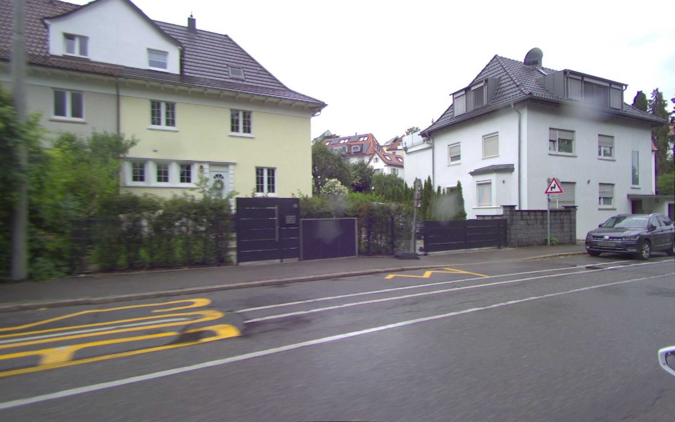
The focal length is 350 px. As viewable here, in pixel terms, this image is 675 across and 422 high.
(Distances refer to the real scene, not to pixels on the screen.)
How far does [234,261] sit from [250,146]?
998 centimetres

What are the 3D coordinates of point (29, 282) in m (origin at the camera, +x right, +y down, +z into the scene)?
(-6.13, 1.31, 6.82)

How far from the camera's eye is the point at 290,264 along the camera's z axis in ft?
31.1

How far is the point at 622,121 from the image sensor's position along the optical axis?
2276 cm

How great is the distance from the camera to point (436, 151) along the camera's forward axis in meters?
25.3

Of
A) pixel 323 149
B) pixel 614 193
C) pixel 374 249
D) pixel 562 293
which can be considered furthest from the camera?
pixel 323 149

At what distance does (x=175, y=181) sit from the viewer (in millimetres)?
16679

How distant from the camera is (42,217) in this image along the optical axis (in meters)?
8.16

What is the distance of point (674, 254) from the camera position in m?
13.0

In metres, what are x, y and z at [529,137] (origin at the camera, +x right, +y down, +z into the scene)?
(10.42, -4.02, 18.99)

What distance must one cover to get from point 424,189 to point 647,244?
1016cm

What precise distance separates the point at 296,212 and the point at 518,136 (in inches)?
581

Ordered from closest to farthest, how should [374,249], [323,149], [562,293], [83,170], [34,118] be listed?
[562,293], [34,118], [83,170], [374,249], [323,149]

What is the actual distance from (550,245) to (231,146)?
15.7 meters

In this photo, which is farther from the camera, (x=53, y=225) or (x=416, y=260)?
(x=416, y=260)

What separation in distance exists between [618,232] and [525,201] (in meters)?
6.26

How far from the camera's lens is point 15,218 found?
689cm

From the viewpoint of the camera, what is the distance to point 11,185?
6.78 m

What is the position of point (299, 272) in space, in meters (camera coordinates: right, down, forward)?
(-0.97, 1.36, 8.31)

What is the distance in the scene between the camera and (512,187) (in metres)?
19.5

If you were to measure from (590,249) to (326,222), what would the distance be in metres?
11.1

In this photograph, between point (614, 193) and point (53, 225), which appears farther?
point (614, 193)
